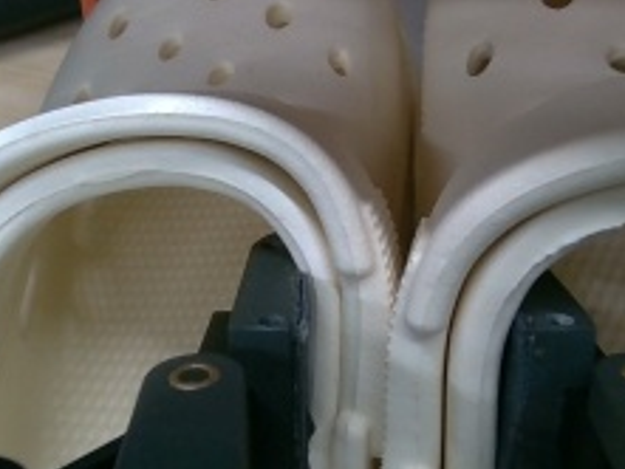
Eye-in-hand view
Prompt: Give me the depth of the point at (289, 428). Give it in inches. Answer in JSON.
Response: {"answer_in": 3.1}

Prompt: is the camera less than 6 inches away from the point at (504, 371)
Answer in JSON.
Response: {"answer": true}

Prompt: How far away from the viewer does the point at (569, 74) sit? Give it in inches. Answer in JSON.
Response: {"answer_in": 3.7}

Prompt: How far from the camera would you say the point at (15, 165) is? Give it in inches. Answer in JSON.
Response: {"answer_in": 3.5}

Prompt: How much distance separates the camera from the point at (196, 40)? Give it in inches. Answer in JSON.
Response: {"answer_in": 5.3}

